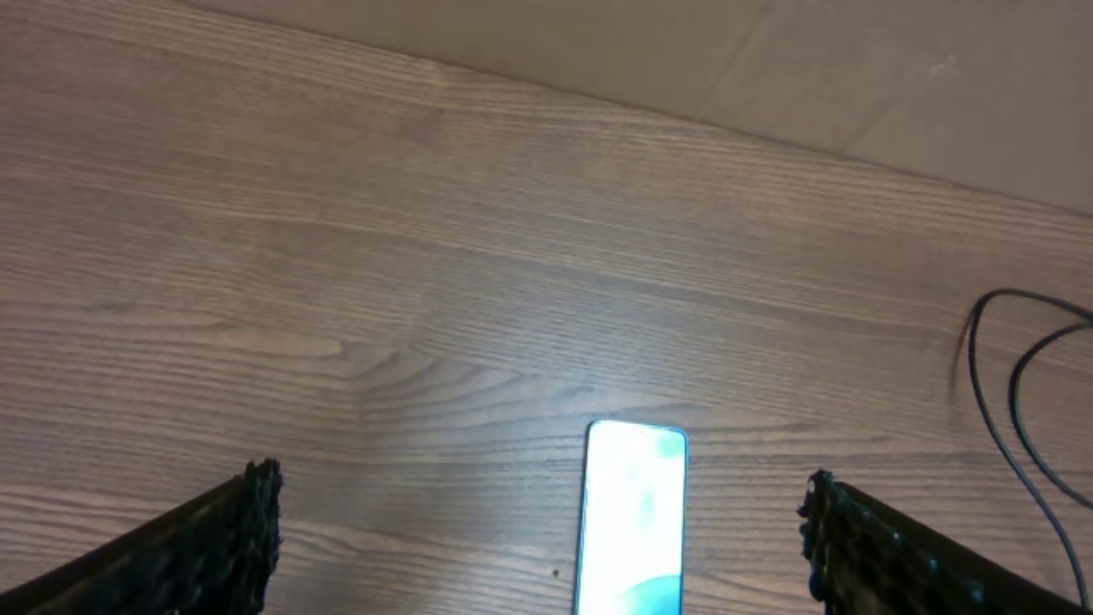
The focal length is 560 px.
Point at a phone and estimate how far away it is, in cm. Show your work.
Pixel: (636, 455)
Edge pixels: (582, 517), (683, 520)
Span in the image = sqrt((683 - 582)^2 + (520 - 517)^2) = 101 px
Physical span ≈ 7.3 cm
Distance from the camera = focal length * physical span / span in the image = 560 * 7.3 / 101 = 40.5 cm
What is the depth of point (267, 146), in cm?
43.0
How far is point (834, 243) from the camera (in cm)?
49.2
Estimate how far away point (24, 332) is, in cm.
36.6
